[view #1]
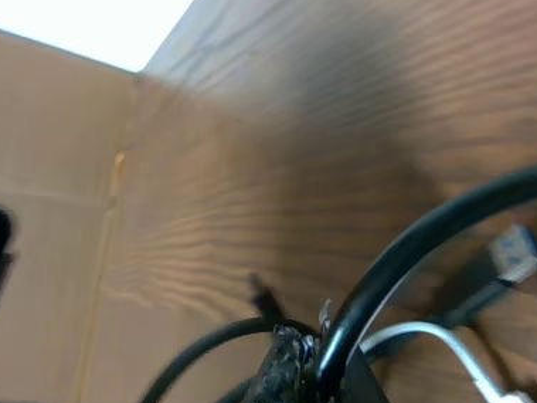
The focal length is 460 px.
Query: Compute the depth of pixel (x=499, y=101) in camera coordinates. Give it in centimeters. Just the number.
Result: 14.7
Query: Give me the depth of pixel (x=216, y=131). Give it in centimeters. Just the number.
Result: 37.8
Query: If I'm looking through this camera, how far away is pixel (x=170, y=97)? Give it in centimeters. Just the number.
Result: 53.2
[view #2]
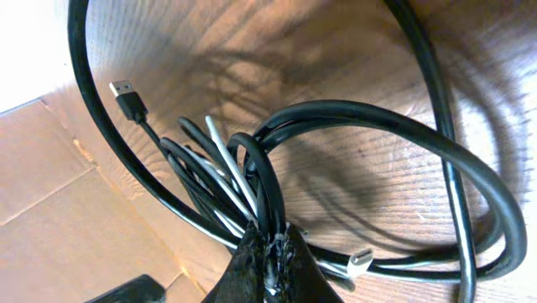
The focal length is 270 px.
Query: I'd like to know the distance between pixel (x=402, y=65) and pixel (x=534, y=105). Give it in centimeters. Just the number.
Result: 3.5
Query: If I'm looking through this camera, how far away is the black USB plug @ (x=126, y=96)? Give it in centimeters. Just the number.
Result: 17.0
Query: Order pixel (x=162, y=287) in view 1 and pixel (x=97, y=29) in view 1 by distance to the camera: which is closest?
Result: pixel (x=162, y=287) in view 1
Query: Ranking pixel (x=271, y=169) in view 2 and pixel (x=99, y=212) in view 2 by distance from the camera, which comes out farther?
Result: pixel (x=99, y=212) in view 2
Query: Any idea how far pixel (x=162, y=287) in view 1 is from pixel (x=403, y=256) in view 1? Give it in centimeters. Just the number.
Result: 36.6
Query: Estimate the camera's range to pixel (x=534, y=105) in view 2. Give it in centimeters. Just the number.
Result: 7.1
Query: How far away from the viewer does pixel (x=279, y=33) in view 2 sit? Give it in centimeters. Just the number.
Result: 10.9
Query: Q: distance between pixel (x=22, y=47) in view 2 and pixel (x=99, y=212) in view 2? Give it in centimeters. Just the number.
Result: 42.2
